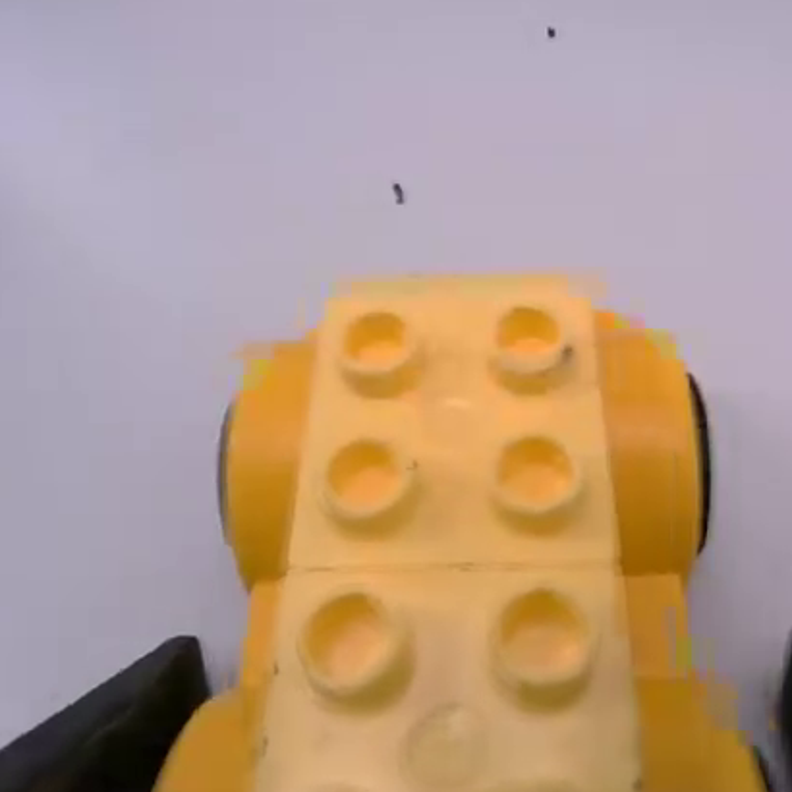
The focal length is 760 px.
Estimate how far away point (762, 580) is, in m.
0.108
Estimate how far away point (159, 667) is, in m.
0.083
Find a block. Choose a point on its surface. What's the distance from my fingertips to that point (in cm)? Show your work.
Where the fingertips would meet: at (498, 676), depth ~ 9.5 cm
Block: at (449, 713), depth ~ 6.1 cm
Ahead = object depth - fingertip depth = 6.1 - 9.5 = -3.4 cm
Right of the fingertips ~ -0.4 cm
Down from the fingertips ~ -0.9 cm
Straight-line distance = sqrt(ahead**2 + right**2 + down**2) = sqrt((-3.4)**2 + (-0.4)**2 + (-0.9)**2) = 3.5 cm
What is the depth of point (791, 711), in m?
0.093
